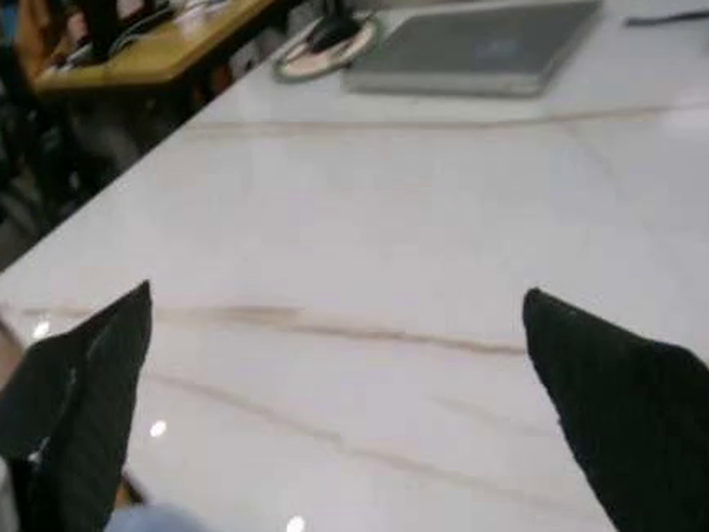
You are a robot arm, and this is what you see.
closest to cam between the surface at (268, 12) and the surface at (629, 2)?

surface at (629, 2)

Estimate the camera's range to the surface at (28, 114). Report lengths in metres. Leave out the unit.

2.06

I wonder if the surface at (25, 146) is further away from the camera than the surface at (302, 457). Return a boolean.

True

Tell me how far into the scene the surface at (112, 107) sits, measured from the camera. Report lengths in metres. Leave out the unit.

2.05

In this picture, how far from the camera is the surface at (529, 43)? Report lengths in metres. Leave out the unit.

0.73

Next, the distance between the surface at (28, 114) and the surface at (629, 2). Report lengths in metres. Leave out the unit.

2.16

